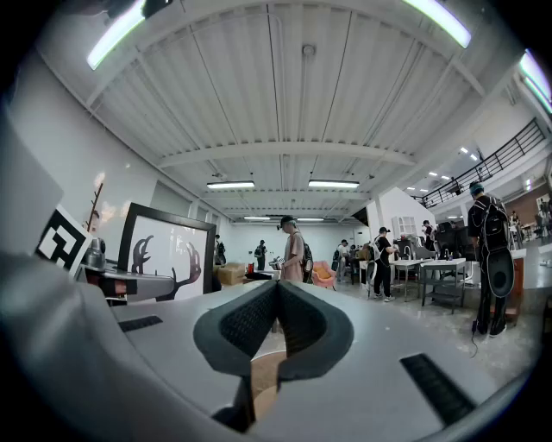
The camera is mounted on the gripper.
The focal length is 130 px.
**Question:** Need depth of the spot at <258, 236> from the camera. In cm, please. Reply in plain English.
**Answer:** Looking through the camera, the spot at <258, 236> is about 482.1 cm away.

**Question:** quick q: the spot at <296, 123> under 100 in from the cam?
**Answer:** yes

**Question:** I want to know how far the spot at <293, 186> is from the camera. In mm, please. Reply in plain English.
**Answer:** The distance between the lens and the spot at <293, 186> is 3501 mm.

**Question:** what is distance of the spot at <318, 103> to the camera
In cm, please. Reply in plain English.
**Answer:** The distance from the camera to the spot at <318, 103> is 129.4 cm.

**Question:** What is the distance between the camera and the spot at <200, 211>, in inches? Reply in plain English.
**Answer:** Relative to the camera, the spot at <200, 211> sits at a depth of 169.7 in.

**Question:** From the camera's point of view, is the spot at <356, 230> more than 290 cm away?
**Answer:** yes

